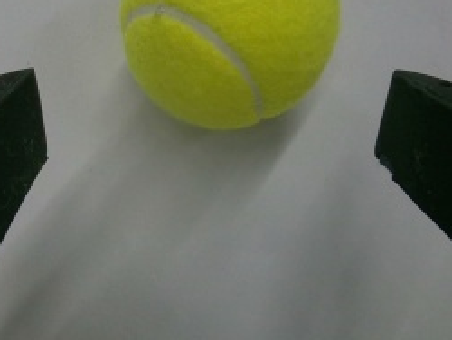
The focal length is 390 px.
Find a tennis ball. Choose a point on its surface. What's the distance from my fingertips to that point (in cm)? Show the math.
Where the fingertips would meet: at (203, 106), depth ~ 10.8 cm
Tennis ball: at (230, 15), depth ~ 9.6 cm
Forward = object depth - fingertip depth = 9.6 - 10.8 = -1.2 cm
Right of the fingertips ~ 0.6 cm
Down from the fingertips ~ -2.2 cm
Straight-line distance = sqrt(forward**2 + right**2 + down**2) = sqrt((-1.2)**2 + 0.6**2 + (-2.2)**2) = 2.6 cm
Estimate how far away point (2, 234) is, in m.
0.079
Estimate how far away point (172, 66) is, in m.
0.106
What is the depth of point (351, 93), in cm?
16.0
